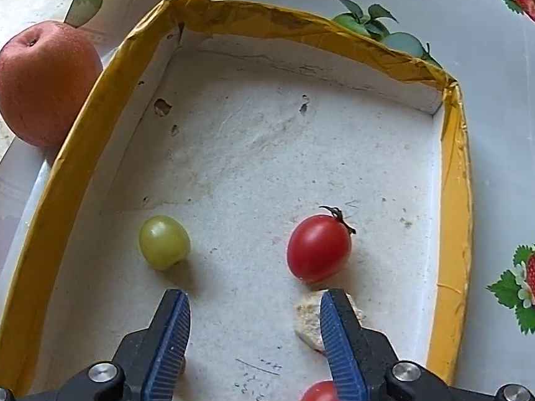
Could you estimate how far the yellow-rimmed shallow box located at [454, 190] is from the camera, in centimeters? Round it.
19cm
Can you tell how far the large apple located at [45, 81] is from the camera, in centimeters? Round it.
17cm
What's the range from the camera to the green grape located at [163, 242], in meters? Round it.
0.17m
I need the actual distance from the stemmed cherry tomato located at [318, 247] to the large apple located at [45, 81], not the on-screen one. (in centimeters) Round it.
16cm
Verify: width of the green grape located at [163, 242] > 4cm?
no
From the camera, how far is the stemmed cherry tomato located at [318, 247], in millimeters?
172mm
